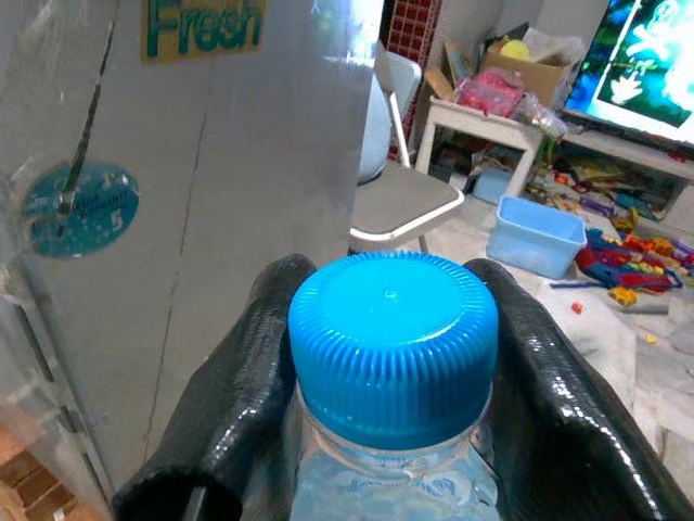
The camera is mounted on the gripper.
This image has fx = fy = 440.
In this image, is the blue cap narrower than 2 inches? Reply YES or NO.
YES
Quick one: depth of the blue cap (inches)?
2.4 inches
